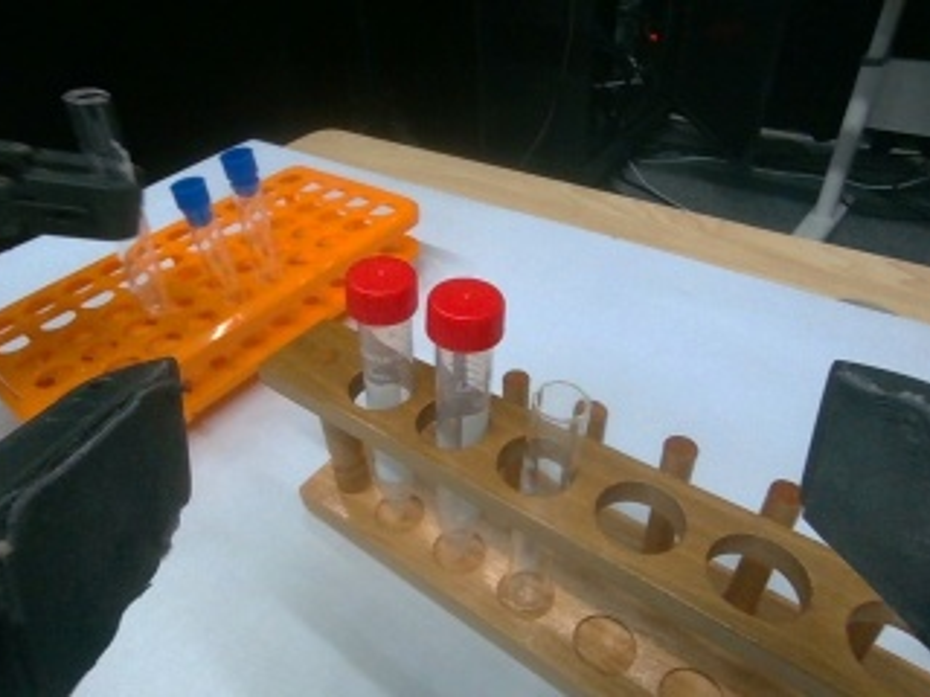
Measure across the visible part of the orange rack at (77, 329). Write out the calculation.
Actual span: about 23.8 cm
Edge pixels: (11, 407), (414, 206)
Apparent span = sqrt((414 - 11)^2 + (407 - 206)^2) = 450 px
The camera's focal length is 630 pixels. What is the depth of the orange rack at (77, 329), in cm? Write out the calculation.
Depth = focal length * actual span / apparent span = 630 * 23.8 / 450 = 33.3 cm
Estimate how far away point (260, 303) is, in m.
0.325
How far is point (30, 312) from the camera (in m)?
0.342
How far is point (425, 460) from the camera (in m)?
0.184
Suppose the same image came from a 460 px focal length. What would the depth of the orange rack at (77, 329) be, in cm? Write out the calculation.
Depth = focal length * actual span / apparent span = 460 * 23.8 / 450 = 24.3 cm
